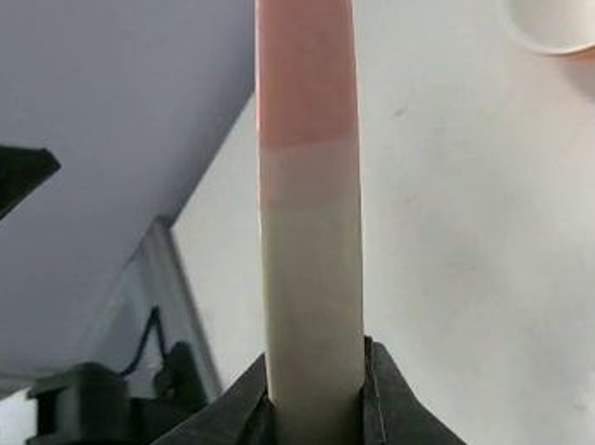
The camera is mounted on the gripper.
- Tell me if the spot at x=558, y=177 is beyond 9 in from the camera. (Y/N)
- Y
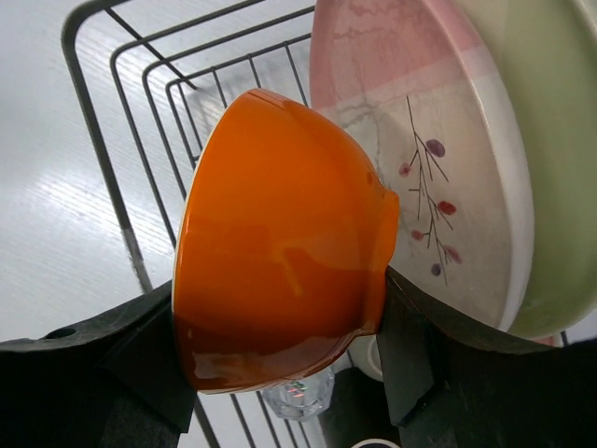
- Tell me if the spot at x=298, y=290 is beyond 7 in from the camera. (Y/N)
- N
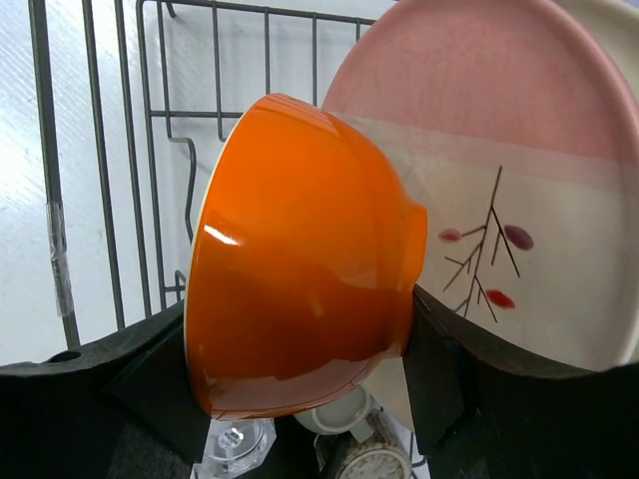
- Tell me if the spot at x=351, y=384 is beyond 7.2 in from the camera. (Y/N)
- N
